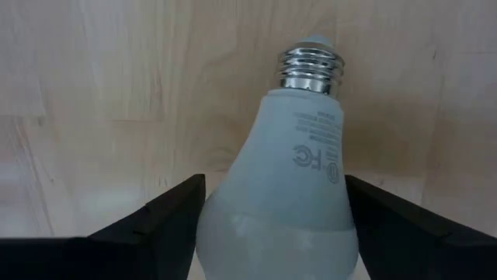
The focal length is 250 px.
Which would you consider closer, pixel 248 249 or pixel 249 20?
pixel 248 249

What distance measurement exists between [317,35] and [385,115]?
0.04 meters

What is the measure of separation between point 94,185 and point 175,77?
0.292 feet

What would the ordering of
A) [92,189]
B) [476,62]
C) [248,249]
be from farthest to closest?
[92,189] → [476,62] → [248,249]

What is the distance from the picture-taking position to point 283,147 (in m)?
0.08

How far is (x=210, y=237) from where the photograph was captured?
0.256 ft

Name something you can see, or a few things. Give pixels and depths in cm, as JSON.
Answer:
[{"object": "lightbulb", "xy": [287, 186], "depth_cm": 7.4}]

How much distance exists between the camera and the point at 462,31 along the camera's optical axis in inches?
3.71

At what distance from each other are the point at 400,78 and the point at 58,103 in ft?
0.59

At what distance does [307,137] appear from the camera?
0.262 ft

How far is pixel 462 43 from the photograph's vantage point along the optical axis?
0.10 meters

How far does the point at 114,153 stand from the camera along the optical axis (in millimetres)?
147

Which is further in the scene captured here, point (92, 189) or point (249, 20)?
point (92, 189)

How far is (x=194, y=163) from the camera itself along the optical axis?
0.14 m

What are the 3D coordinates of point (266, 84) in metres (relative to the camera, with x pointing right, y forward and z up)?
(0.007, 0.116, 0.026)

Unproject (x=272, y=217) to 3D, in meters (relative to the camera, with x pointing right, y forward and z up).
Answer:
(0.006, 0.071, -0.022)

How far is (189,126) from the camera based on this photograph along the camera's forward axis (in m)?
0.13
